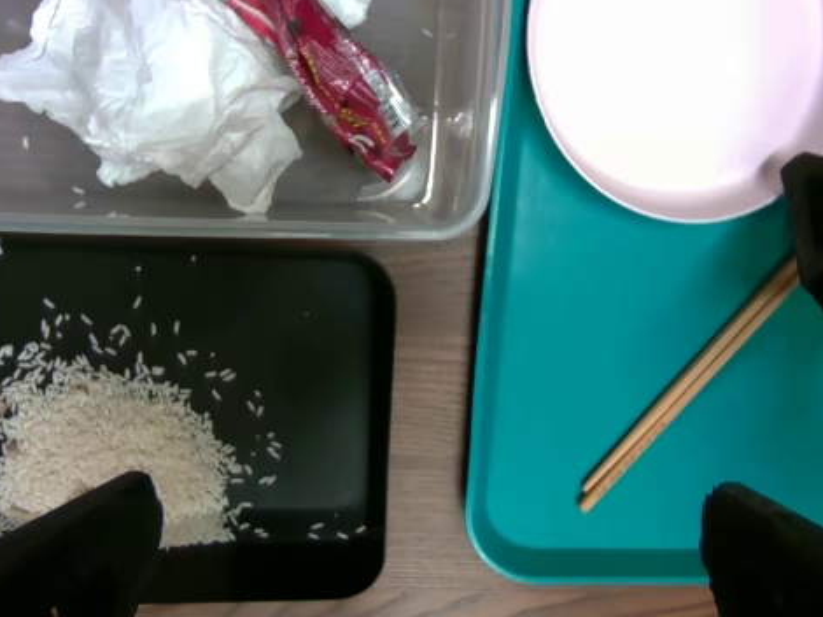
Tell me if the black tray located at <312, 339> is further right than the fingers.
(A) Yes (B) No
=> (B) No
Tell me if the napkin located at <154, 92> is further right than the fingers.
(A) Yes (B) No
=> (B) No
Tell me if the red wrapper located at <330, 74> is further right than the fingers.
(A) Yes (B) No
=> (B) No
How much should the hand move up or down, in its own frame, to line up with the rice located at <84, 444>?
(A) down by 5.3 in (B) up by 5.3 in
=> (A) down by 5.3 in
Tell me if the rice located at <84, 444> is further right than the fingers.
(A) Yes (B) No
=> (B) No
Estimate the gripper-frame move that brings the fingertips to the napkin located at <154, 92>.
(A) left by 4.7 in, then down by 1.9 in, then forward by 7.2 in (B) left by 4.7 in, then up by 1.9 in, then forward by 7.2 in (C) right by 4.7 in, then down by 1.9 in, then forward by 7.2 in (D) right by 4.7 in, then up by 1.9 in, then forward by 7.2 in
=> (B) left by 4.7 in, then up by 1.9 in, then forward by 7.2 in
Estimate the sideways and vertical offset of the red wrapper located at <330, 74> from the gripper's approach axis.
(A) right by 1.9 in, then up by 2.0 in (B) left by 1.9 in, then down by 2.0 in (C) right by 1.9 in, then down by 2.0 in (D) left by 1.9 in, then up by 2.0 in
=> (D) left by 1.9 in, then up by 2.0 in
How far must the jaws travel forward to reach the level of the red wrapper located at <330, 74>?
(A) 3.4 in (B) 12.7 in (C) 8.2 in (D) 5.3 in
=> (C) 8.2 in
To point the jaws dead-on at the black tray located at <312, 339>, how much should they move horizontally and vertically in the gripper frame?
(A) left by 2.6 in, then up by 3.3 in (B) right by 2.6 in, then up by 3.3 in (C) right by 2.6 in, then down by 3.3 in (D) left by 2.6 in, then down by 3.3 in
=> (D) left by 2.6 in, then down by 3.3 in
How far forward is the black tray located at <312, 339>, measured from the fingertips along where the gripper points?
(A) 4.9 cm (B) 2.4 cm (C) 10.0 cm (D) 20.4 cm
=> (D) 20.4 cm
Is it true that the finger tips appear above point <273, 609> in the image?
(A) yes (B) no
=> (A) yes
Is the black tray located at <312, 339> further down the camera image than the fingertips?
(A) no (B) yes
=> (A) no
